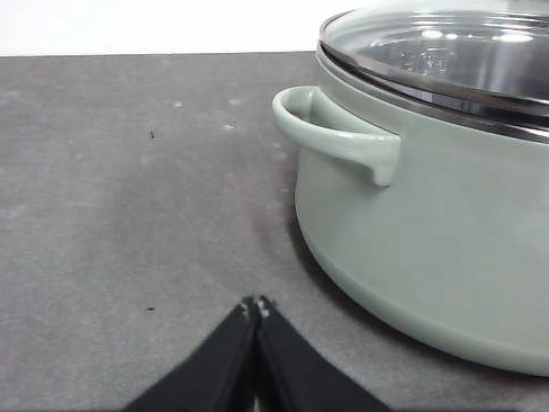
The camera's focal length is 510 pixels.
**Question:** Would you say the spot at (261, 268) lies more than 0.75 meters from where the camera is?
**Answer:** No.

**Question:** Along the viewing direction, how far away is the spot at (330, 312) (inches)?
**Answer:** Approx. 11.9 inches.

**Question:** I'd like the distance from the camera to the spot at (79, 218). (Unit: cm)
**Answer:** Approx. 37.2 centimeters.

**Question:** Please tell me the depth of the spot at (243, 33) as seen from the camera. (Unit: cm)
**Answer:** Approx. 77.2 centimeters.

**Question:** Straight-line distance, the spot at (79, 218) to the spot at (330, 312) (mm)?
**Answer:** Approx. 198 millimeters.

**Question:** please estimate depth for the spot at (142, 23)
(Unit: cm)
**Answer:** Approx. 73.1 centimeters.

